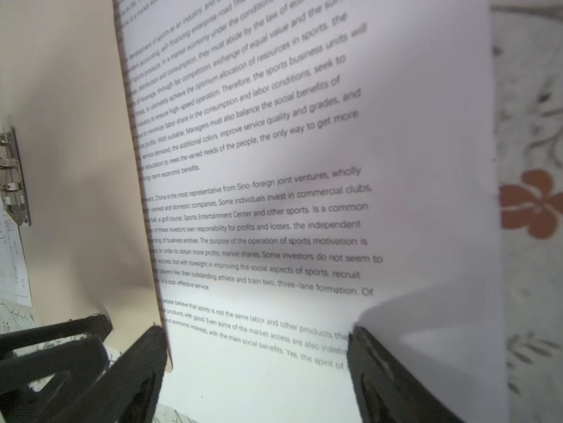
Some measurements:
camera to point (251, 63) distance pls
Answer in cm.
Looks like 10.2 cm.

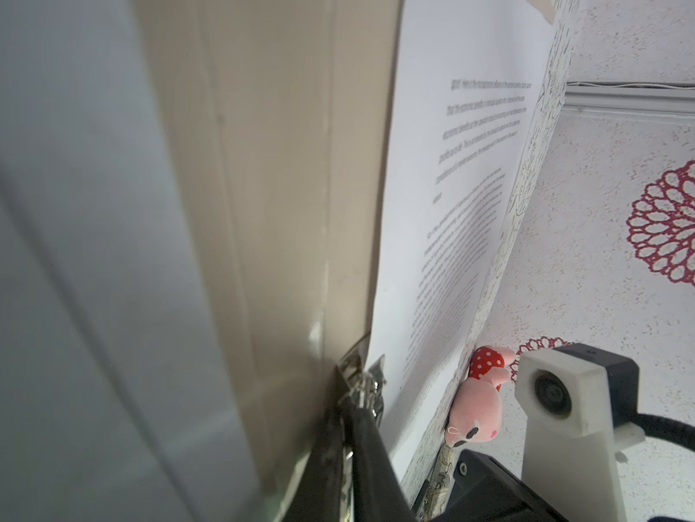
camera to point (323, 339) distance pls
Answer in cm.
Looks like 7.7 cm.

